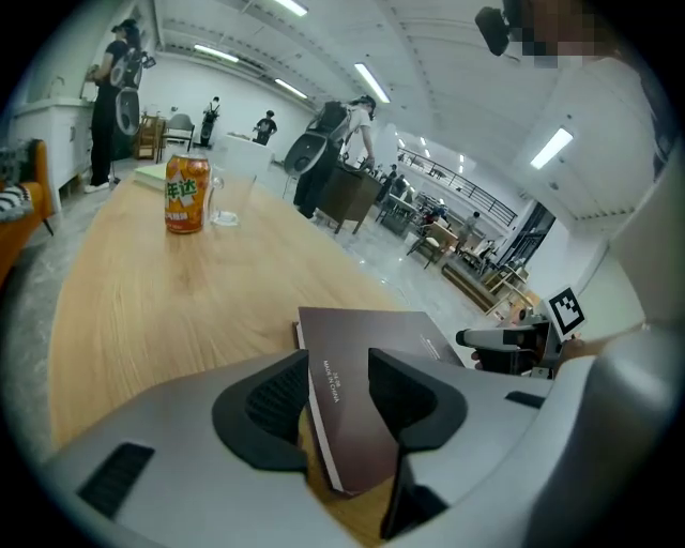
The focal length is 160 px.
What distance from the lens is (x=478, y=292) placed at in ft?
8.98

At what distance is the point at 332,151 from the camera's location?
1.34m

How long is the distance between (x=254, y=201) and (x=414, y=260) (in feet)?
9.28

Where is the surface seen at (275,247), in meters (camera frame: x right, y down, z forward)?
(-0.119, -0.043, 0.277)

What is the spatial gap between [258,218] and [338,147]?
58.61 inches

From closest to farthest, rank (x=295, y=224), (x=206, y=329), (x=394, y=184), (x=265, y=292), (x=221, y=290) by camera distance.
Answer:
(x=206, y=329)
(x=221, y=290)
(x=265, y=292)
(x=295, y=224)
(x=394, y=184)

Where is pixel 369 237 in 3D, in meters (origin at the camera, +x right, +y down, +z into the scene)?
(0.448, -0.551, 2.518)

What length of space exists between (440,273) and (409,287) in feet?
6.30

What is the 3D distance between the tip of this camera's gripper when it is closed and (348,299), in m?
0.15

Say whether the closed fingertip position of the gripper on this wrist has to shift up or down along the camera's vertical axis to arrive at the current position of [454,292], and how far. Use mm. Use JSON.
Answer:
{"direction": "down", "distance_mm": 317}

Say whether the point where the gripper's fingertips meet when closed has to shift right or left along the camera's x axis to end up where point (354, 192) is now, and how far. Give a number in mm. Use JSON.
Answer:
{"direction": "right", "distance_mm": 136}

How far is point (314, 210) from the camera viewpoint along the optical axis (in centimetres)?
178.6

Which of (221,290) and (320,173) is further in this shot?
(320,173)

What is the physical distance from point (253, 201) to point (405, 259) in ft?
8.08

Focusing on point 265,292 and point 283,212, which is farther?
point 283,212

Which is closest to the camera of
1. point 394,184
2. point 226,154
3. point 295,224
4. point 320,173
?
point 295,224

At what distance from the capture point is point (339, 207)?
1.79 m

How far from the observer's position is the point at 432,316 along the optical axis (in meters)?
1.44

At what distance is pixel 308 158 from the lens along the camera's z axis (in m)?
1.23

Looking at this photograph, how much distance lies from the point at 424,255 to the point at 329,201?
2708mm

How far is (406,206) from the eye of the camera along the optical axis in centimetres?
373.2

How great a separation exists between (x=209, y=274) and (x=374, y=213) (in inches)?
188.56

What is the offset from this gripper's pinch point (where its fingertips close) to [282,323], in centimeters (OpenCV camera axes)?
(-7.4, 0.4, 5.8)

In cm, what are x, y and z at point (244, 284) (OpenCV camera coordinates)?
(-12.0, 1.6, 18.3)

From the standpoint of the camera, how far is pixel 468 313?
81.28 inches

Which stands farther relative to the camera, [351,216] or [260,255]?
[351,216]

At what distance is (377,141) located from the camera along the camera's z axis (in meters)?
4.01
